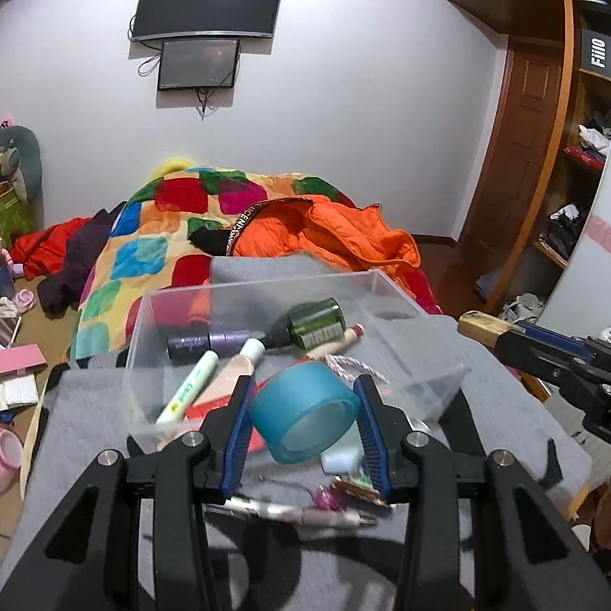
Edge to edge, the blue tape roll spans four centimetres.
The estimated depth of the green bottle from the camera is thirty centimetres.
